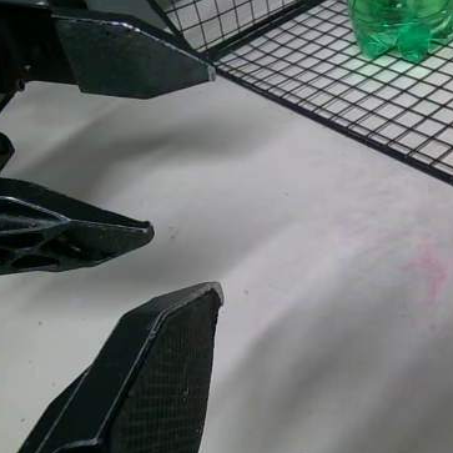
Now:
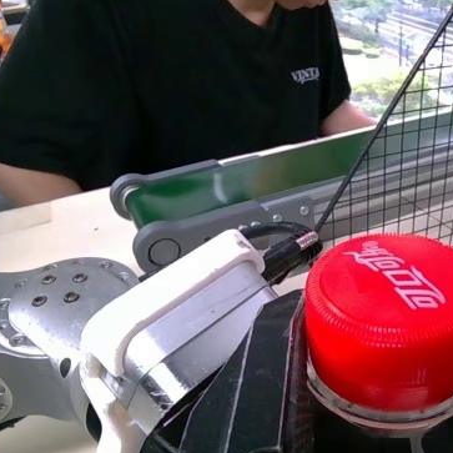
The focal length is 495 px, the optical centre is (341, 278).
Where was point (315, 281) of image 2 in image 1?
moved
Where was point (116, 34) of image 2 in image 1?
out of view
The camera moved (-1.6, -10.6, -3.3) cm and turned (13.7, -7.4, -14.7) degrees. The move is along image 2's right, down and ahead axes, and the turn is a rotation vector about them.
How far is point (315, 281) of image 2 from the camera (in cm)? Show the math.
In image 1: it moved, so can't triangulate
Depth by eye ≈ 7.9 cm
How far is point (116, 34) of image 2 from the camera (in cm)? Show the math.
In image 1: out of view, so can't triangulate
Depth by eye ≈ 60.8 cm
